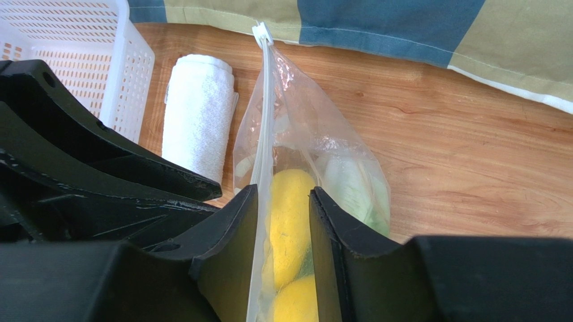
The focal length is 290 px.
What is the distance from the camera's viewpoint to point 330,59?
37.9 centimetres

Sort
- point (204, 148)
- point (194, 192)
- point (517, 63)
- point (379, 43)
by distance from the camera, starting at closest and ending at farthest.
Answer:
1. point (194, 192)
2. point (517, 63)
3. point (379, 43)
4. point (204, 148)

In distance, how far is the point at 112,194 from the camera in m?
0.13

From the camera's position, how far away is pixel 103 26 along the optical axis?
1.373 ft

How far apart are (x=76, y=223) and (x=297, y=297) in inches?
6.70

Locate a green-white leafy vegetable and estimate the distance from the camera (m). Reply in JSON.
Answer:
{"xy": [349, 184], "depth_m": 0.281}

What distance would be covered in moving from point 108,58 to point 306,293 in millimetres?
478

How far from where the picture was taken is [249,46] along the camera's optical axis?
41.3 cm

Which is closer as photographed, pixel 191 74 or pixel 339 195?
pixel 339 195

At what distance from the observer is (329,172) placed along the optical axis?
28.4 cm

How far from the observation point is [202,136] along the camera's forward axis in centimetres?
35.1

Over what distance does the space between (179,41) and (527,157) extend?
0.48 meters

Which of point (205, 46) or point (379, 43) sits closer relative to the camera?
point (379, 43)

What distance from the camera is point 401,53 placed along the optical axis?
29.9 centimetres

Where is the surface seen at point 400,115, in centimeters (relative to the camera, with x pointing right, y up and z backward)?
(14.3, 5.5, -35.0)

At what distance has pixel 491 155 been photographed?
32.0 centimetres

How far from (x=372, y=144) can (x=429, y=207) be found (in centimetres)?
9.8

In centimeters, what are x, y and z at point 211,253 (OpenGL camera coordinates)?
(-1.6, -2.0, -6.3)
